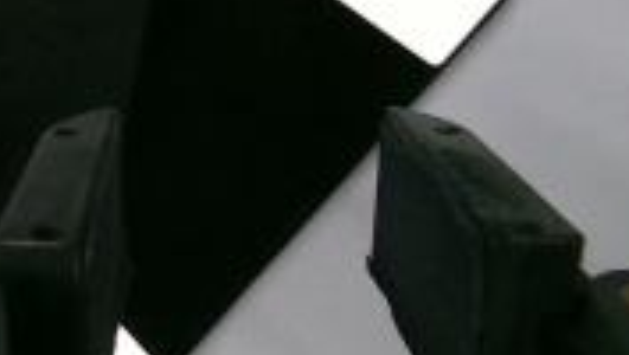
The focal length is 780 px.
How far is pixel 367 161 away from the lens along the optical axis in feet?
0.656

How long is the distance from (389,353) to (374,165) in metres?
0.045

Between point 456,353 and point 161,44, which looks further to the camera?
point 161,44

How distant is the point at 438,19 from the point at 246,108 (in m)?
0.054

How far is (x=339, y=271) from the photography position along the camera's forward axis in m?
0.196

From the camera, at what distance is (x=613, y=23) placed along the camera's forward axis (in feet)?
0.653

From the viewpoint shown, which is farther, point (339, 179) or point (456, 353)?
point (339, 179)

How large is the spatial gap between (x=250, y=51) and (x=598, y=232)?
94 mm

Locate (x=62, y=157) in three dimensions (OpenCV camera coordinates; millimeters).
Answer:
(-29, -2, 87)

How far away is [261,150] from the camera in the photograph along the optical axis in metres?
0.200

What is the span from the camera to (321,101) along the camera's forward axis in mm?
201

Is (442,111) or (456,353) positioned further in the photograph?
(442,111)

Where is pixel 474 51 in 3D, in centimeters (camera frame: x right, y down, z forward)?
(3.9, -3.2, 20.2)

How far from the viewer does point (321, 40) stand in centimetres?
20.4

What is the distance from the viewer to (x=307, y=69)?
0.203 metres

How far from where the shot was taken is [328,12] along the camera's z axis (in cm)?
20.6

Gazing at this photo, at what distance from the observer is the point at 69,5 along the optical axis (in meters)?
0.215

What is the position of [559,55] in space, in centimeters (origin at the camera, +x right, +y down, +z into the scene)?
(5.9, -3.0, 19.9)

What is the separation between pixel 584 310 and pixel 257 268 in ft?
0.416

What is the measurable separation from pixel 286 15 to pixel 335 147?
39 mm
